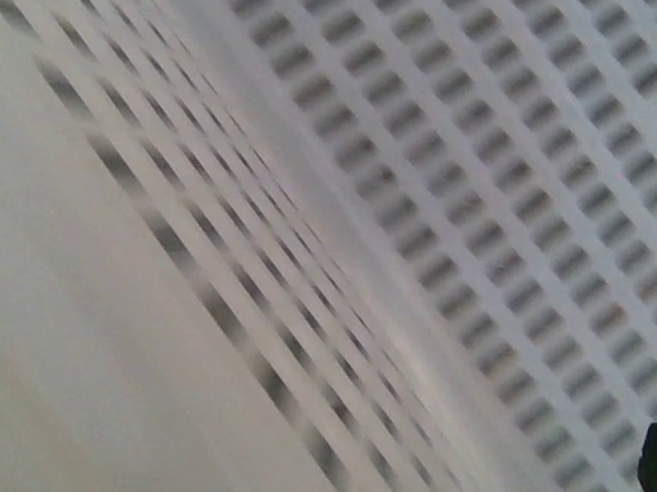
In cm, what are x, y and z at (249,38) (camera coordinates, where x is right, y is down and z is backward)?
(-2.0, -5.2, -14.7)

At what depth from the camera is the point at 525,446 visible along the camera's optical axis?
15.6cm

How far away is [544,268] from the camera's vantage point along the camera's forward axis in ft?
0.510

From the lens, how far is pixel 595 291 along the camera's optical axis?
0.157m

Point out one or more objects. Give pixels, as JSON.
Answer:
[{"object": "basket mesh", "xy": [466, 172]}]

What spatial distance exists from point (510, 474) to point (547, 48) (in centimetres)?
11.2

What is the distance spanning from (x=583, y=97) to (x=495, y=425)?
0.295ft

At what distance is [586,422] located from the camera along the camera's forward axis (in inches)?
6.24

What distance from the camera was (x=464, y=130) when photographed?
0.501 feet

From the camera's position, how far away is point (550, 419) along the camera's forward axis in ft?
0.517

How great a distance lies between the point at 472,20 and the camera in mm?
152

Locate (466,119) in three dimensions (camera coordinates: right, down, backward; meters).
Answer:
(0.036, -0.033, -0.153)

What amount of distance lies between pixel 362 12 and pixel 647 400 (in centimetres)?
12.9

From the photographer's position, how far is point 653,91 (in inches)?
6.20
